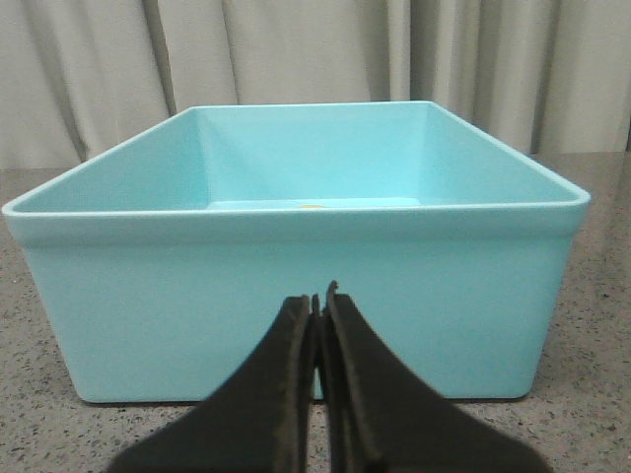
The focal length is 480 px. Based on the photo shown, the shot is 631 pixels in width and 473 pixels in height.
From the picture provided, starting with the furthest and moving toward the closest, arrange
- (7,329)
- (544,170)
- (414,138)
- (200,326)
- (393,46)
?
(393,46)
(414,138)
(7,329)
(544,170)
(200,326)

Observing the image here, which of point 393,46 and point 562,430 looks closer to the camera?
point 562,430

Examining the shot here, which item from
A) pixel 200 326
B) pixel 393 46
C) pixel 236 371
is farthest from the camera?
pixel 393 46

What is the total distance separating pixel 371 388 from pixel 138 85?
2.100ft

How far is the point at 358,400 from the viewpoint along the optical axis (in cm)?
7.1

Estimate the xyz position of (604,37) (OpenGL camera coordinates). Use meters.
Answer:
(0.376, 0.230, -0.635)

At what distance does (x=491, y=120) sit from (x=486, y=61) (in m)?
0.08

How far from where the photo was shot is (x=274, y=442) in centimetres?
5.9

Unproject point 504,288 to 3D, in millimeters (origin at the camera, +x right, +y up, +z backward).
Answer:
(78, -30, -201)

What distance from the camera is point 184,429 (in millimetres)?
63

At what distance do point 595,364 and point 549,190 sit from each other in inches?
3.97

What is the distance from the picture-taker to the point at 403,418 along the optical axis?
0.216 ft

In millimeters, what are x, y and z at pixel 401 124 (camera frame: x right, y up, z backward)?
(84, 89, -477)

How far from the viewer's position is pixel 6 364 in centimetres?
26.7

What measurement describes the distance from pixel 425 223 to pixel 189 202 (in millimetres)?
291

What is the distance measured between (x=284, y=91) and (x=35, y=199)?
0.48 metres

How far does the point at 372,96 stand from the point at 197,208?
1.091 ft

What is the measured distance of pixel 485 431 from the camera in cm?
6.3

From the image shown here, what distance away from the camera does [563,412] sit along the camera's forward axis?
22.1cm

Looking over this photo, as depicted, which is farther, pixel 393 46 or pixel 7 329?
pixel 393 46

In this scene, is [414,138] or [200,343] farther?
[414,138]

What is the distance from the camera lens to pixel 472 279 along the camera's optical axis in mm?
199

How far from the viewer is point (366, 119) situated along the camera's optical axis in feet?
1.57
